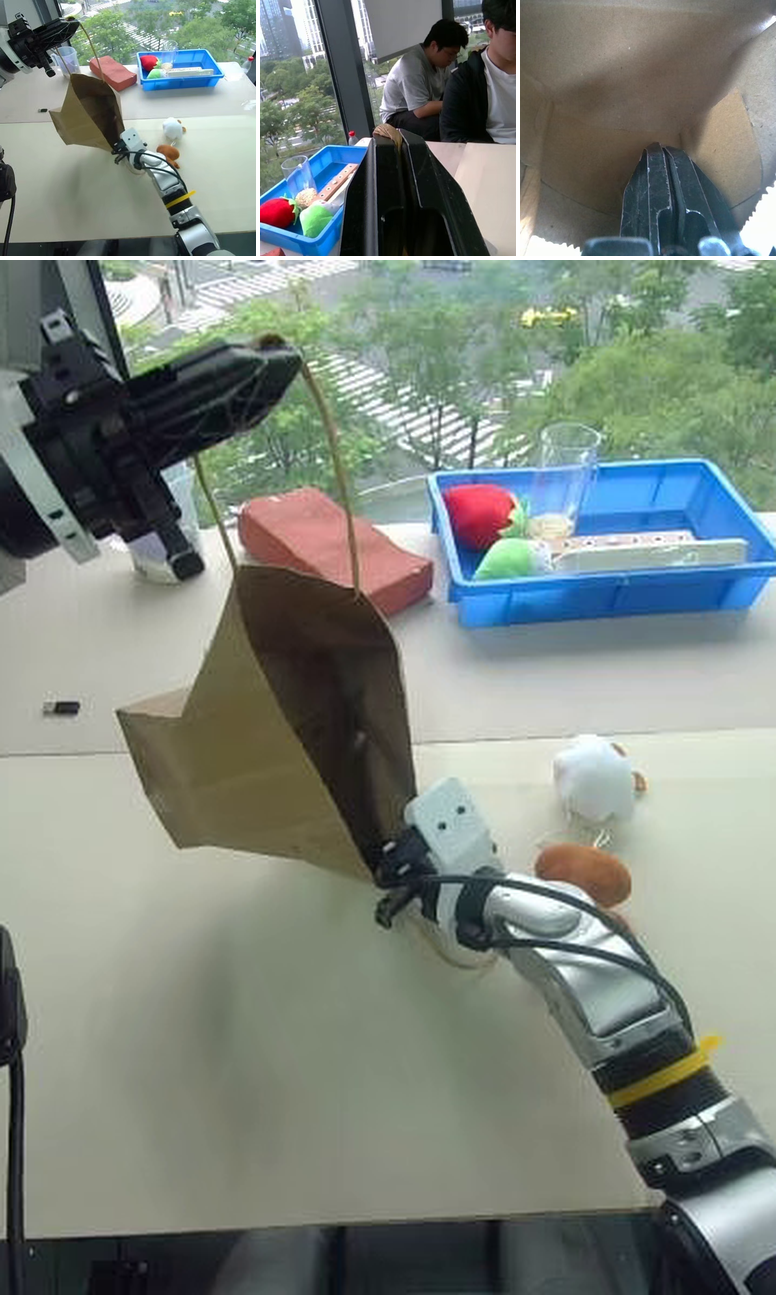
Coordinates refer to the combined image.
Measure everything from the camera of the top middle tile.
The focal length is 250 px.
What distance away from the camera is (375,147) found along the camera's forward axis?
7.9 centimetres

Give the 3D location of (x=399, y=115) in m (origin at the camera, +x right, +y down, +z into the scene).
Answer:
(0.066, -0.078, 1.553)

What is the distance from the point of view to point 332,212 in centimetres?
49.4

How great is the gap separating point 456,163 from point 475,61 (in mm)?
438

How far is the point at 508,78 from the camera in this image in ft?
2.974

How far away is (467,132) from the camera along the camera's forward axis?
0.995 meters

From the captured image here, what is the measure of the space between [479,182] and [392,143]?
565 millimetres

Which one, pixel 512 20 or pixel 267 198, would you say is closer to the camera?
pixel 267 198

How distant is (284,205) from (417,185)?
1.763ft

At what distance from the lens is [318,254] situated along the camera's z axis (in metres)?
0.438

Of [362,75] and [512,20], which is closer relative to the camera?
[512,20]

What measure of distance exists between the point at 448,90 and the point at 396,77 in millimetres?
537

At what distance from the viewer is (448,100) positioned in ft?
3.238

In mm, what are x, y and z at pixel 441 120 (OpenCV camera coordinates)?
(220, -31, 1049)

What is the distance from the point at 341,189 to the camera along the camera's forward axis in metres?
0.549

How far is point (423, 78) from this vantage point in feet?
4.574

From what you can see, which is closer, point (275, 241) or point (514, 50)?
point (275, 241)
